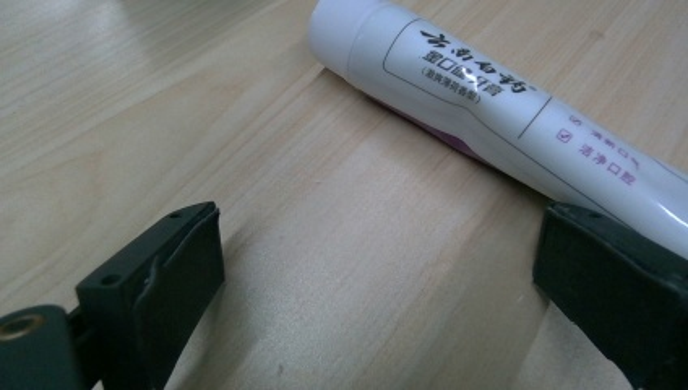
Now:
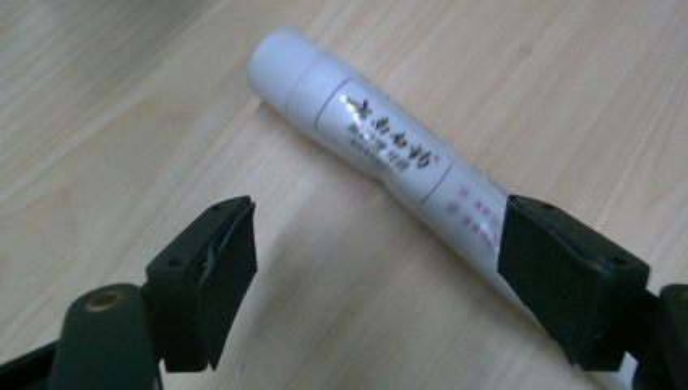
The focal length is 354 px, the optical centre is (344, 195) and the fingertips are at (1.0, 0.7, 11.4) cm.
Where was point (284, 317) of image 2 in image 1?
[339, 305]
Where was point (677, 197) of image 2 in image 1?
out of view
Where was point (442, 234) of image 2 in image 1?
[550, 178]
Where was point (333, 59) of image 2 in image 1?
[398, 7]
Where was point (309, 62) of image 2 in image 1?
[372, 9]
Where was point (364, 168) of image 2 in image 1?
[438, 122]
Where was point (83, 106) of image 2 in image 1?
[134, 79]
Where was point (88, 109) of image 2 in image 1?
[138, 81]
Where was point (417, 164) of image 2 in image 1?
[511, 89]
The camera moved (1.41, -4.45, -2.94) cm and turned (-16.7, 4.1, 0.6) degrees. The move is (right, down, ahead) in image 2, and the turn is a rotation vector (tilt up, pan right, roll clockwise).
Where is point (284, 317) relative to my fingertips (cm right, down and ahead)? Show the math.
Same point in image 1: (339, 305)
Lens distortion: small
Without the rotation = (339, 305) rotated by (16.7, -4.1, -0.6) degrees = (315, 199)
Disparity in y = 199 - 317 = -118 px
Pixels from centre = 199 - 195 = 4 px
Depth = (focal length * move down - pixels from centre * move ahead) / disparity = (354 * (-4.45) - 4 * (-2.94)) / (-118) = (-1575.3 - (-11.76)) / (-118) = -1563.54 / (-118) = 13.3 cm
Right of the camera = (x - centre x) * depth / focal length = (284 - 344) * 13.3 / 354 = -2.3 cm
Down from the camera = (y - centre y) * depth / focal length = (317 - 195) * 13.3 / 354 = 4.6 cm
Offset = (right, down, depth) - fingertips = (-2.3, 4.6, 13.3) - (1.0, 0.7, 11.4) = (-3.3, 3.9, 1.9) cm
Between the fingers? no
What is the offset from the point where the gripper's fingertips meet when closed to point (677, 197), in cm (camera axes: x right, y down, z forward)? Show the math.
Same point in image 1: out of view, so can't triangulate
Estimated depth ≈ 14.9 cm
Right of the camera ≈ 14.2 cm
Down from the camera ≈ 0.1 cm
Offset = (right, down, depth) - fingertips = (14.2, 0.1, 14.9) - (1.0, 0.7, 11.4) = (13.2, -0.6, 3.5) cm
Between the fingers? no
